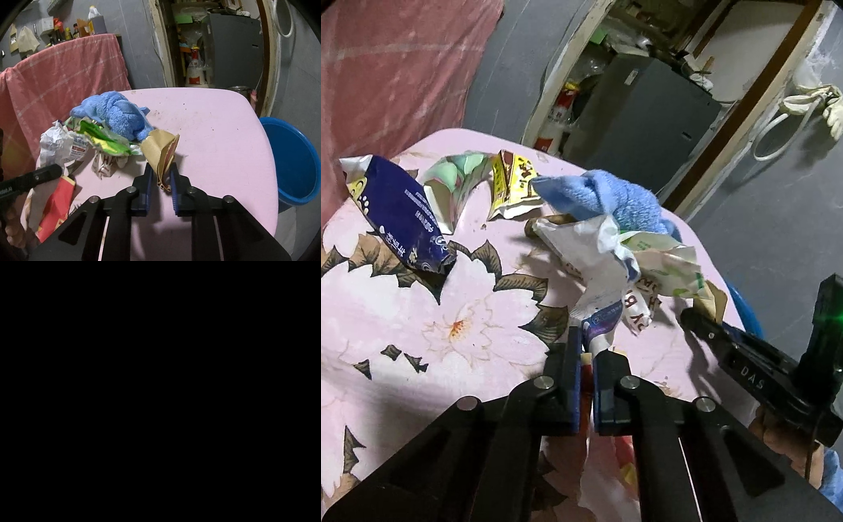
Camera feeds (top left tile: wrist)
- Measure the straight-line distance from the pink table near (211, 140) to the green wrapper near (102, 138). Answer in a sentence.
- That's roughly 5.1 inches.
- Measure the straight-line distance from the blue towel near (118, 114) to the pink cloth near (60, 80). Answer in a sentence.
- That's roughly 13.2 inches.
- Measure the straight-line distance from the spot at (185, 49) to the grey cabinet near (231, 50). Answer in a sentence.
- That's roughly 26.2 inches.
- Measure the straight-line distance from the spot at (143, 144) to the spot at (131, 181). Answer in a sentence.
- That's roughly 1.8 inches.
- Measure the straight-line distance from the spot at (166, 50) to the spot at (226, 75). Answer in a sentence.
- That's roughly 24.8 inches.
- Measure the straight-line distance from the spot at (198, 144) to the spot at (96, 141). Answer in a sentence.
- That's roughly 4.7 inches.
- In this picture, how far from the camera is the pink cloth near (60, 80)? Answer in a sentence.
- It's about 10.7 inches away.
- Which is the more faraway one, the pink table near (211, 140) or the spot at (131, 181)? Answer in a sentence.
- The pink table near (211, 140) is more distant.
